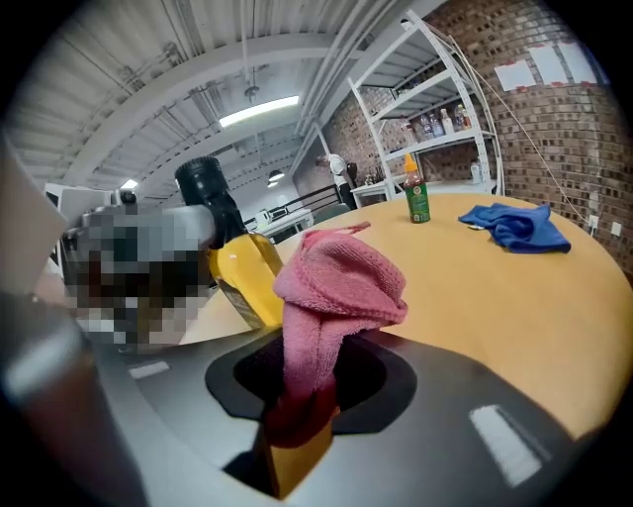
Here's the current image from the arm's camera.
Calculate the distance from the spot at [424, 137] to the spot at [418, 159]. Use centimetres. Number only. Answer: 29.2
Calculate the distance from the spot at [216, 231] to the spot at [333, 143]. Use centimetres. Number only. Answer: 378.7
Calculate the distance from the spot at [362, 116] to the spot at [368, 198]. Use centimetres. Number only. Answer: 151.8
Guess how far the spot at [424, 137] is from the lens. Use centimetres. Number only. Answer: 126.0
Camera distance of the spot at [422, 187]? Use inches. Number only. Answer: 11.8
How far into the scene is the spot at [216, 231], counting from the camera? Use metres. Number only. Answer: 0.081
